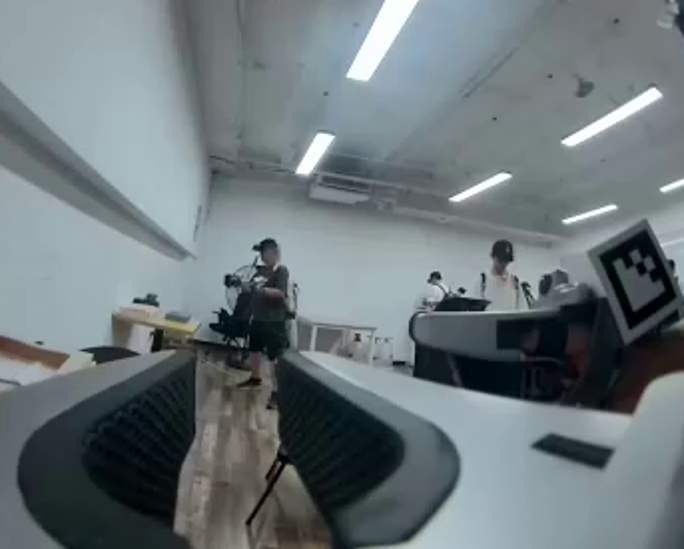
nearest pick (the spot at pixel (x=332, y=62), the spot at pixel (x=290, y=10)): the spot at pixel (x=290, y=10)
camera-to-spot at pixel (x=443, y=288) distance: 575 cm
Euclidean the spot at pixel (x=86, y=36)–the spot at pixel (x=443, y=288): 592 cm
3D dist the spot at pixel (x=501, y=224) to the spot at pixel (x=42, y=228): 715 cm
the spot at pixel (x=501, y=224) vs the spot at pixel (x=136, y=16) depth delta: 543 cm
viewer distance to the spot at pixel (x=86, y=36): 59 cm
